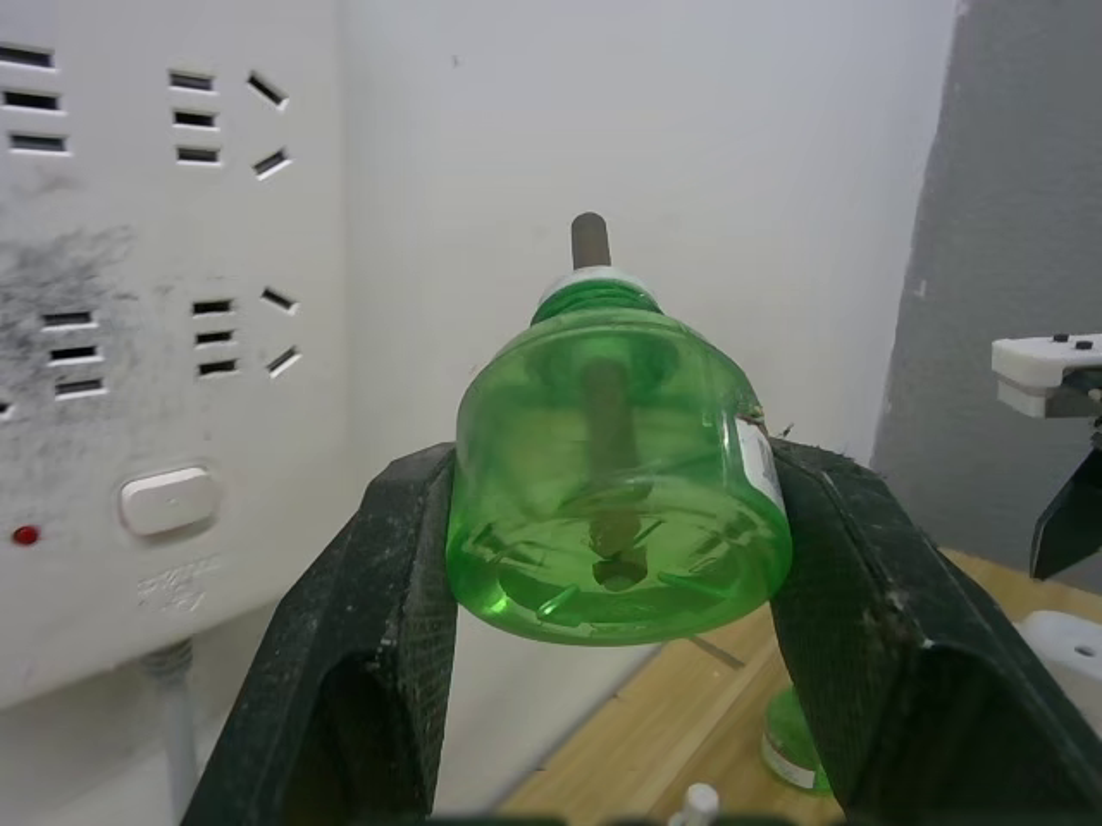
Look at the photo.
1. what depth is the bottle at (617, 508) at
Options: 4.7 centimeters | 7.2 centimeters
7.2 centimeters
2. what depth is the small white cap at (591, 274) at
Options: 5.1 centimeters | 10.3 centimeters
10.3 centimeters
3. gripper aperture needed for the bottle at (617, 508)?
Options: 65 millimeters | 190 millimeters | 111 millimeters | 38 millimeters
38 millimeters
